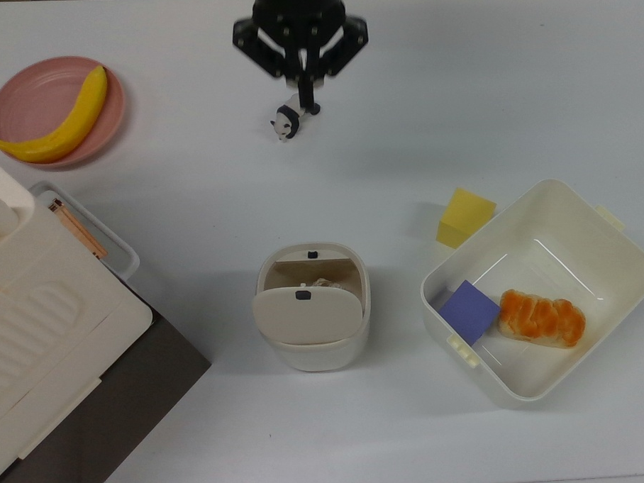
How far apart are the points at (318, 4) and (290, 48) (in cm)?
6.6
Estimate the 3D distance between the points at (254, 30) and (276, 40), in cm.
2.2
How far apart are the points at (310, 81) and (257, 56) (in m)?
0.058
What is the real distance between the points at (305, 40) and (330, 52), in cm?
4.2
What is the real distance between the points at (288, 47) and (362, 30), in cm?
7.2
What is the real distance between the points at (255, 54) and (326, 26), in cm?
7.4
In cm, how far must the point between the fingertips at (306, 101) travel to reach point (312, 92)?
2.1
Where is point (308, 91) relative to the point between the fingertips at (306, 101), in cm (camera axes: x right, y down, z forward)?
0.7, -0.5, -2.5
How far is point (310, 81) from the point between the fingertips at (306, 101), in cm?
4.1
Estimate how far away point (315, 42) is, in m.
0.584
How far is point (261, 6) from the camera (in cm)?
54.5
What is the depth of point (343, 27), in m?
0.590
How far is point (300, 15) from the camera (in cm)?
53.7
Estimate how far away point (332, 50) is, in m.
0.625
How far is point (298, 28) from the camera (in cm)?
57.8
